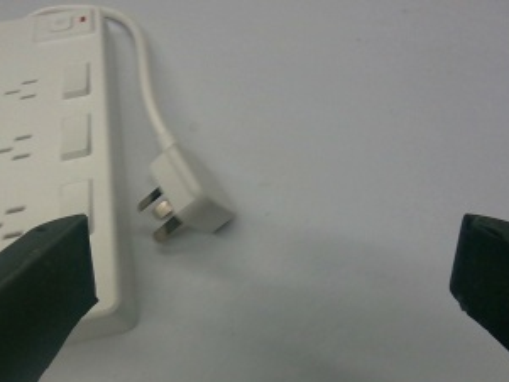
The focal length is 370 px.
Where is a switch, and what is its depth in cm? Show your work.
Position in the image: (76, 122)
Edge pixels: (63, 136), (90, 136)
Apparent span = 90 − 63 = 27 px
Real span ≈ 1.4 cm
Depth = focal length × real span / apparent span = 370 × 1.4 / 27 = 19.2 cm
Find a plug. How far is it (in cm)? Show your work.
Position in the image: (193, 207)
Edge pixels: (154, 162), (200, 231)
Apparent span = √((200 − 154)² + (231 − 162)²) = 83 px
Real span ≈ 3.6 cm
Depth = focal length × real span / apparent span = 370 × 3.6 / 83 = 16.0 cm
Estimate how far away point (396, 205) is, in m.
0.182
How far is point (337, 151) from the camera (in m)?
0.202
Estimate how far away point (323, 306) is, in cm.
15.6
